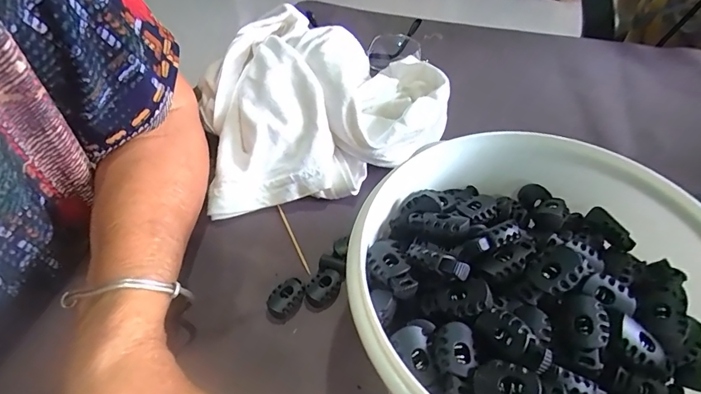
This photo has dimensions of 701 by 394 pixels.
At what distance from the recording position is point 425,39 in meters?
0.45

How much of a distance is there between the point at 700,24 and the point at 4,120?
0.59m

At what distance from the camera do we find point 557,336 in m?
0.16

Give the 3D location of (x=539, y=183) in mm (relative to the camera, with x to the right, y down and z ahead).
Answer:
(108, -8, 236)

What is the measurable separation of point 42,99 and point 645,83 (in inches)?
19.53

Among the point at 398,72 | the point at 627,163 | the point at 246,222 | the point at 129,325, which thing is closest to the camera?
the point at 129,325

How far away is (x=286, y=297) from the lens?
0.777ft

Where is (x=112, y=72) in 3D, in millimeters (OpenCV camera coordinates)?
(-128, -67, 222)

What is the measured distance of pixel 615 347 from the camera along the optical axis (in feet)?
0.51

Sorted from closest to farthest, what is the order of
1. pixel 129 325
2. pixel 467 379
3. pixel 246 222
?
pixel 467 379, pixel 129 325, pixel 246 222

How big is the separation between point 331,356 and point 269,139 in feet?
0.48

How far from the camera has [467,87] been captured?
48.3 centimetres

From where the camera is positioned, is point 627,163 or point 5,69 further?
point 627,163

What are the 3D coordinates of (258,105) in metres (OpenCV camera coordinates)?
(-0.065, -0.064, 0.291)

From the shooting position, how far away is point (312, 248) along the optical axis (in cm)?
26.3

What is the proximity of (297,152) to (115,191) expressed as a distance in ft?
0.37

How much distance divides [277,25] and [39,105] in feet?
0.59

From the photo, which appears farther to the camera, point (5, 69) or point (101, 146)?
point (101, 146)

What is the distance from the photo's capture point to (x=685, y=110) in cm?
38.7

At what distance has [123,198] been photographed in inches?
8.79

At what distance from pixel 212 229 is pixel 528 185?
20.4 cm

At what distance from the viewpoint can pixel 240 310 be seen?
24.0cm

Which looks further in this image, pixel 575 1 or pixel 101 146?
pixel 575 1
